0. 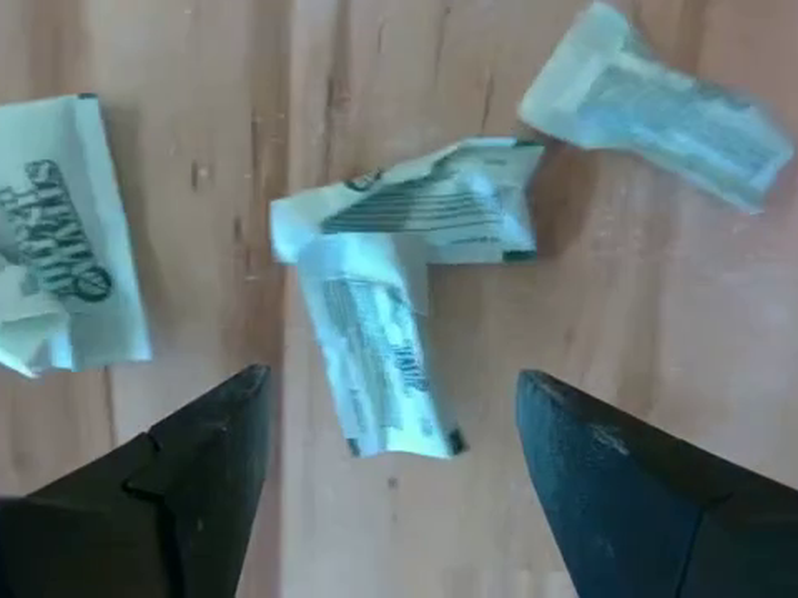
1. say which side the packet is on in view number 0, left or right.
right
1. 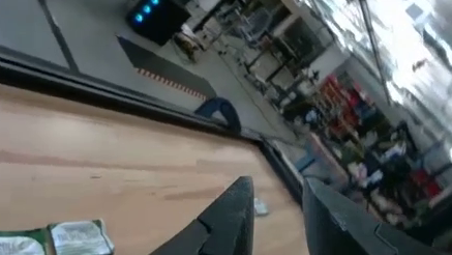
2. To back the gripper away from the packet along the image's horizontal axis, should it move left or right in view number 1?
right
